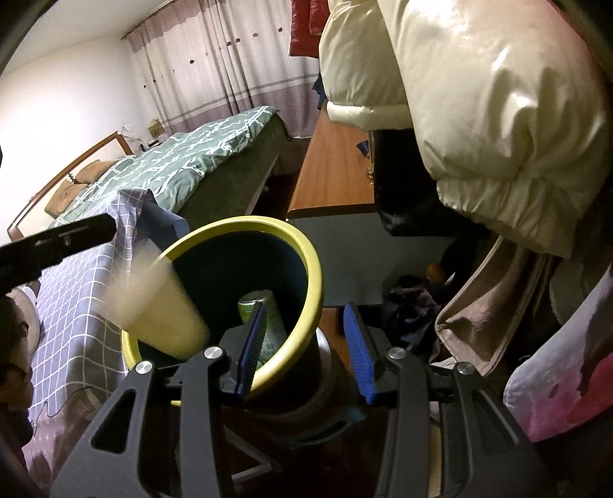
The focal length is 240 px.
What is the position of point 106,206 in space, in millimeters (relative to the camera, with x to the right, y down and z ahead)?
(-387, -85, 333)

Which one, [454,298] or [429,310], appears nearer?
[454,298]

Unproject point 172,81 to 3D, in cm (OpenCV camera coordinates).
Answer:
(-175.1, -223.0, 215.4)

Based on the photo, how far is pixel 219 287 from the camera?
331 millimetres

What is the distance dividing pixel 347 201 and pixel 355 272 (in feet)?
0.657

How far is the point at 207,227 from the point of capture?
29.7 cm

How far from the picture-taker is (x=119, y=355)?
0.574 feet

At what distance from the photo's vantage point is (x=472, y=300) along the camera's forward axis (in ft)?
0.485

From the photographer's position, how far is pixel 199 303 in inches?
12.54

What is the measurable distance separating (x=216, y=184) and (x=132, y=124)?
2.809m

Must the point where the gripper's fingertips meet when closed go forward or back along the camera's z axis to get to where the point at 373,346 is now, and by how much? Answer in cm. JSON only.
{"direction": "back", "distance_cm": 4.5}

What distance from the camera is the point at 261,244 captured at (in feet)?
0.981

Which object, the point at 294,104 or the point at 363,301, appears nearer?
the point at 363,301

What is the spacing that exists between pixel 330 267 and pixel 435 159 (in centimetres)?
52.5

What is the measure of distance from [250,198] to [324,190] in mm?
810

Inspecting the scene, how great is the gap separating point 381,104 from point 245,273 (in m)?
0.274

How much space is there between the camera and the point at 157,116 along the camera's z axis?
251.1cm

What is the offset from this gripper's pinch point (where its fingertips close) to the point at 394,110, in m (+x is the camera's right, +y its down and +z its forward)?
(0.070, -0.147, 0.023)

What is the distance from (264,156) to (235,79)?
164.9 centimetres

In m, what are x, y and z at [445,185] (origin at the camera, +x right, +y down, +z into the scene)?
(0.065, -0.030, 0.092)

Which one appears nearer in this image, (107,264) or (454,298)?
(454,298)

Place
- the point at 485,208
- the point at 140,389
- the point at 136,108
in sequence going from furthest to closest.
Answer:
1. the point at 136,108
2. the point at 485,208
3. the point at 140,389

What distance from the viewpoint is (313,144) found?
32.19 inches

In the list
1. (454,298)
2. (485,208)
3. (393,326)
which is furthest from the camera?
(393,326)

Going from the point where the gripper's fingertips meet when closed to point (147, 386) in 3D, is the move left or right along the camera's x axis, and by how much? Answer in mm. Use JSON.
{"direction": "left", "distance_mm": 51}

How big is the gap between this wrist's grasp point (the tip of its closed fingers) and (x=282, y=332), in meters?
0.231

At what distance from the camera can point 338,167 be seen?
0.622 metres
